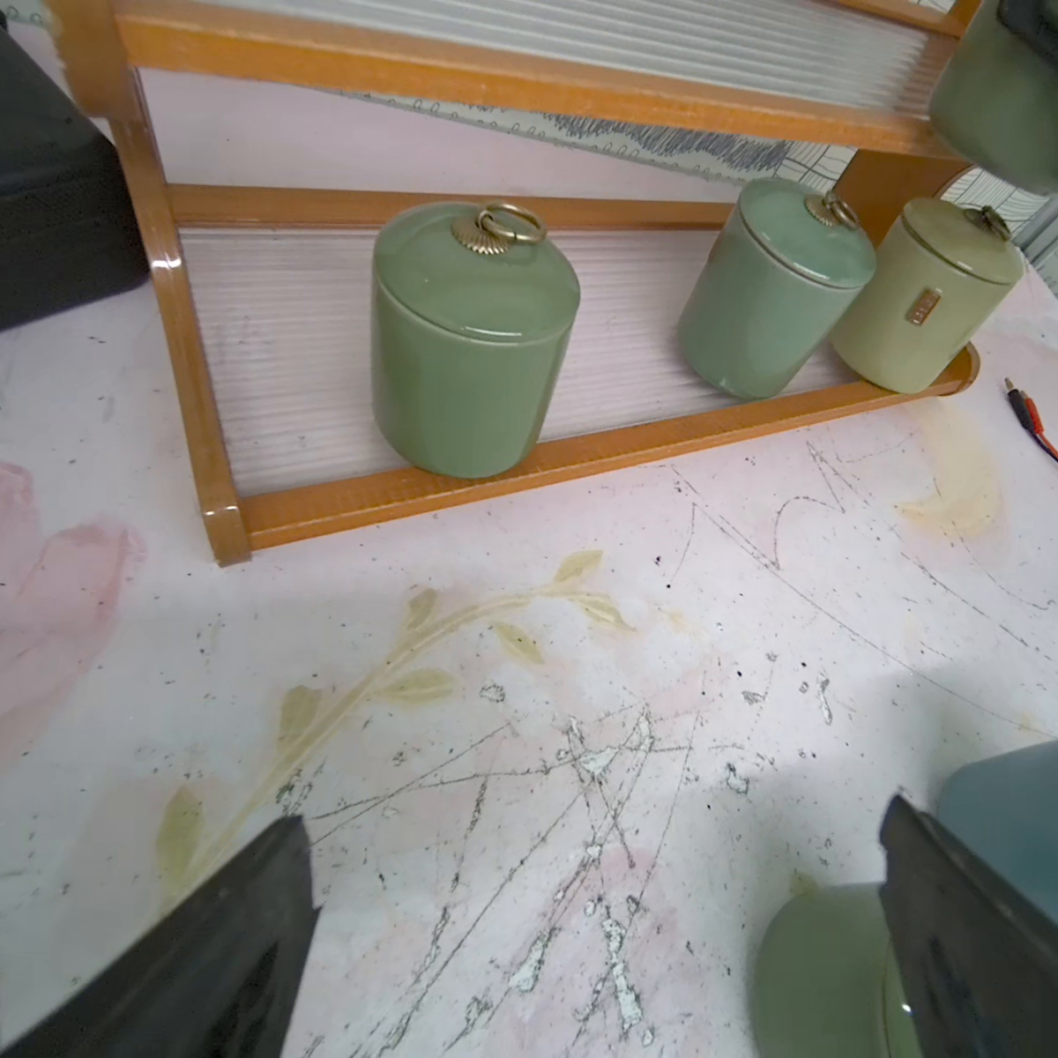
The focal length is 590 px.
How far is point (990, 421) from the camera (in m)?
0.476
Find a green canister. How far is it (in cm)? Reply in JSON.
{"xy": [475, 284], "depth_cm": 20.2}
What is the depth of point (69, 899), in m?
0.172
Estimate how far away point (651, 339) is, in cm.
37.3
